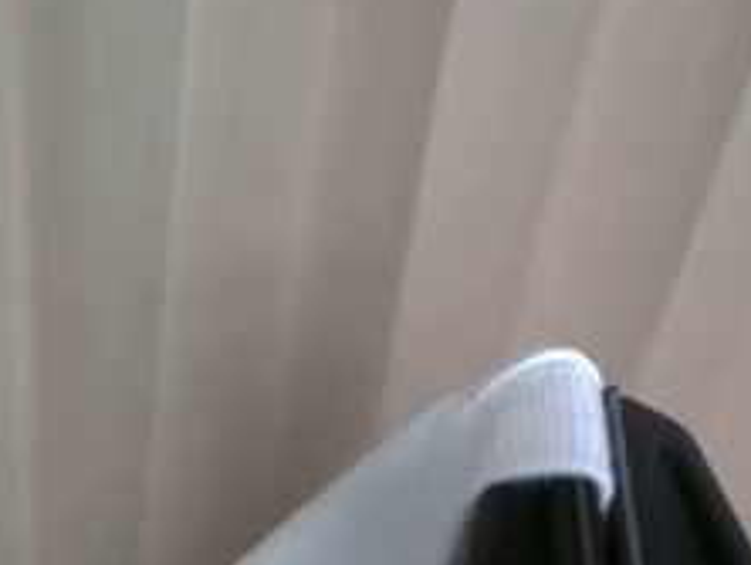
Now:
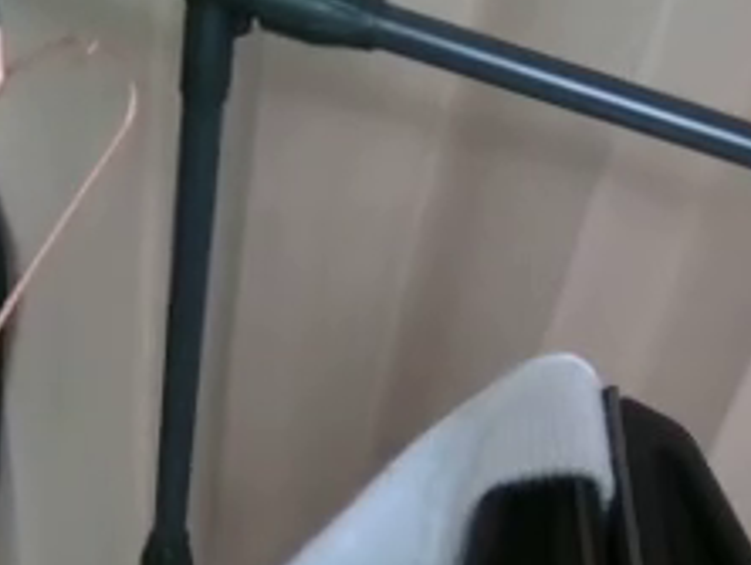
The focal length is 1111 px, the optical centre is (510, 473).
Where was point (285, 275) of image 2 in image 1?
out of view
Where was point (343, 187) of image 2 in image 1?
out of view
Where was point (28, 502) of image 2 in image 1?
out of view
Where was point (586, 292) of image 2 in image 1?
out of view
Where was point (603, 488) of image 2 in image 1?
on the gripper
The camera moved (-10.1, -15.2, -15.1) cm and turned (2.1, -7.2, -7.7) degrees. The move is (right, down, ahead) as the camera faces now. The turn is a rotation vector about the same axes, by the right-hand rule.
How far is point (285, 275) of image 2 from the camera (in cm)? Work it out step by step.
Match in image 1: out of view, so can't triangulate
Depth by eye ~ 85.7 cm
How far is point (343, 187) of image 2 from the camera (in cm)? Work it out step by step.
Match in image 1: out of view, so can't triangulate
Depth by eye ~ 80.5 cm
